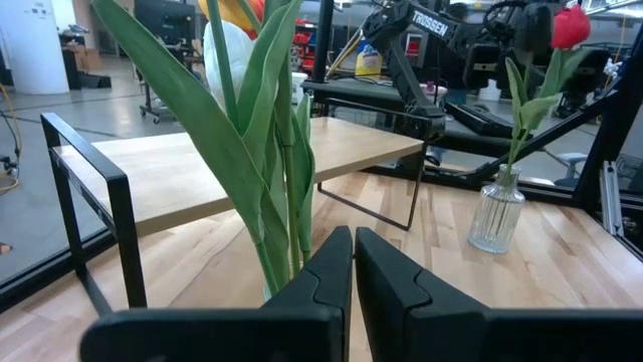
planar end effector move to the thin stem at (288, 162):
1.1 inches left / 0.5 inches up
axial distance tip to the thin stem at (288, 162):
2.1 inches
